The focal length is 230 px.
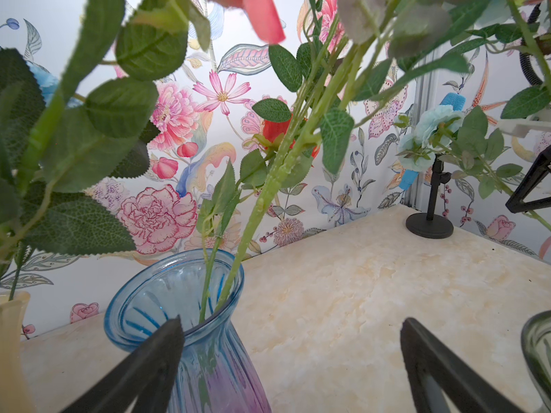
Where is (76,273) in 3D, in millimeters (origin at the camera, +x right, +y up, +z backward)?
(-365, -115, -459)

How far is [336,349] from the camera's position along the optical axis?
1.158ft

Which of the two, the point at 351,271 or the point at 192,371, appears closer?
the point at 192,371

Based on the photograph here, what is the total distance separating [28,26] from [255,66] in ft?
1.08

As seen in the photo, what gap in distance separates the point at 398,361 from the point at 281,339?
0.17m

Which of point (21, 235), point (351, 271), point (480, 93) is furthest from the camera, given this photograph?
point (480, 93)

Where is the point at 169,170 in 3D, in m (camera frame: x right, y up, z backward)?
(-0.204, 0.066, -0.466)

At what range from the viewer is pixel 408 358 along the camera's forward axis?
88 mm

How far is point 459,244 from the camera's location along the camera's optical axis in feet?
1.71

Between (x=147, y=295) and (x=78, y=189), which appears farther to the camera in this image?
(x=147, y=295)

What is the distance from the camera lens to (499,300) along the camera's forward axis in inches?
14.98

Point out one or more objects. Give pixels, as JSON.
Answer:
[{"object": "blue microphone", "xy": [449, 102]}]

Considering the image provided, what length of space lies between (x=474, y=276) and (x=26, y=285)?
82.3 cm

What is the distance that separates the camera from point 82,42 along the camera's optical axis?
0.09 m

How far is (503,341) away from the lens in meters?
0.32

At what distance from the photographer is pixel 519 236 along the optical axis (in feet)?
1.75

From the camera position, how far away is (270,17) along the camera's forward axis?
0.08m

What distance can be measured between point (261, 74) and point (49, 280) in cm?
53.3
